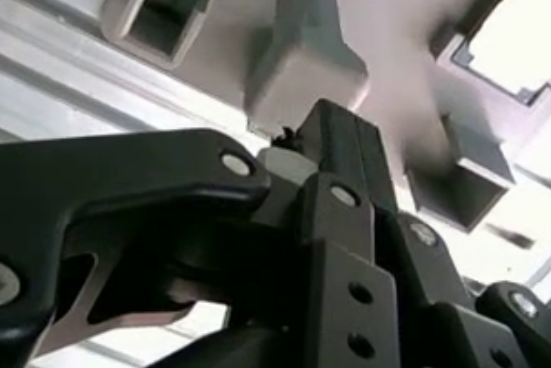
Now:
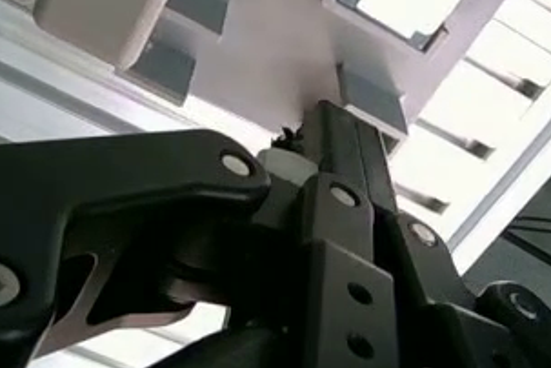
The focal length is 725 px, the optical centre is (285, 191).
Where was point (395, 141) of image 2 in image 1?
[500, 187]
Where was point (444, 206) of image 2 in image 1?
[531, 243]
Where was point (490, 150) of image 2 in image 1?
out of view
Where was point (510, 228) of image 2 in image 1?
hidden
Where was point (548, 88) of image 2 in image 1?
out of view
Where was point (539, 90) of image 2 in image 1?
out of view
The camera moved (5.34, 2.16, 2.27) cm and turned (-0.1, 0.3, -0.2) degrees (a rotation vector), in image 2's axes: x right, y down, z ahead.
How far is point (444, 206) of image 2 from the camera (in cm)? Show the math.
In image 1: (531, 243)
Lens distortion: small
With the camera's turn undone = (531, 243) rotated by (0.1, -0.3, 0.2) degrees = (527, 242)
Parallax in x = 527 - 444 = 83 px
Pixels from centre = 527 - 285 = 242 px
Depth = (focal length * move right - pixels from centre * move ahead) / parallax = (725 * 5.34 - 242 * 2.27) / 83 = (3871.5 - 549.34) / 83 = 3322.16 / 83 = 40.0 cm
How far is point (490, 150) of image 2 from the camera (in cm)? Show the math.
In image 1: out of view, so can't triangulate
Depth by eye: about 37.9 cm
